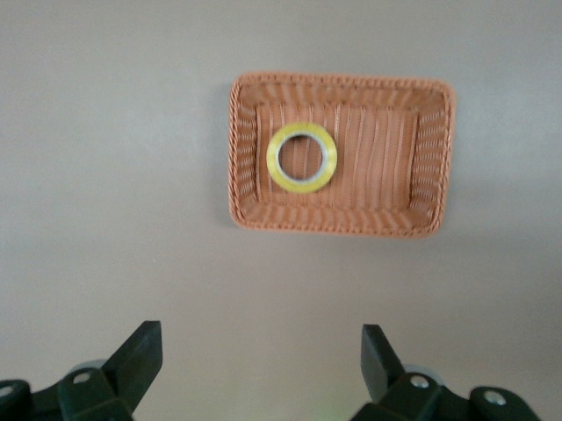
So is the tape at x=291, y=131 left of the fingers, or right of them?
Right
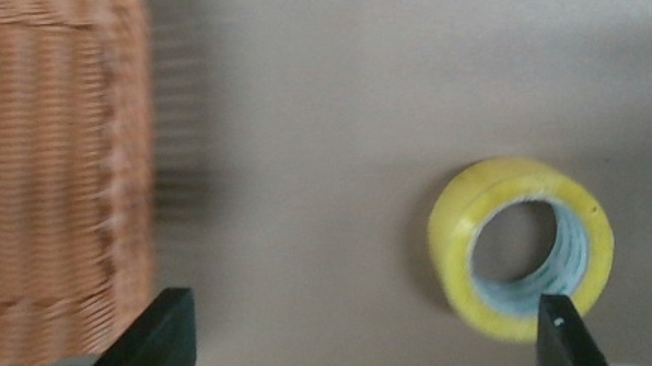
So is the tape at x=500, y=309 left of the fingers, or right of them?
Right
